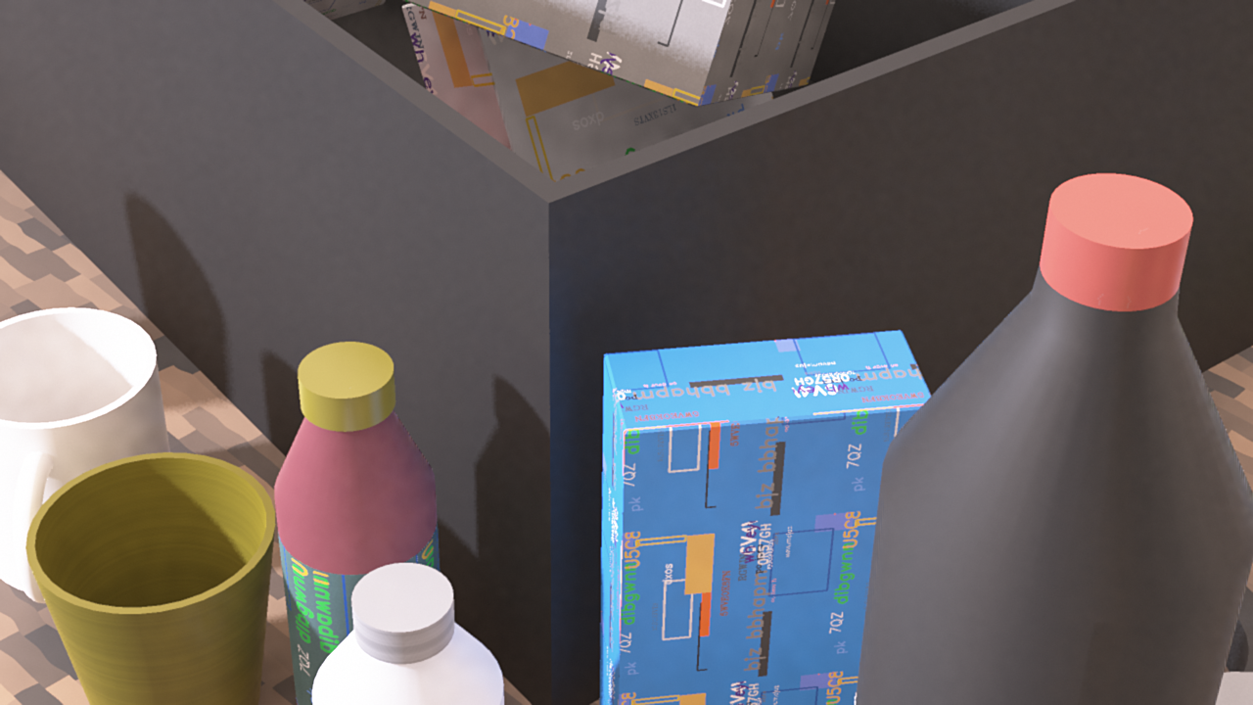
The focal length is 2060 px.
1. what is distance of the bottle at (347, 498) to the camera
The camera is 25.7 inches from the bottle at (347, 498).
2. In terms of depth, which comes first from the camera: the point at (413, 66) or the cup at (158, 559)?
The cup at (158, 559), it seems.
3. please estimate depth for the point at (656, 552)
Looks like 24.9 inches.
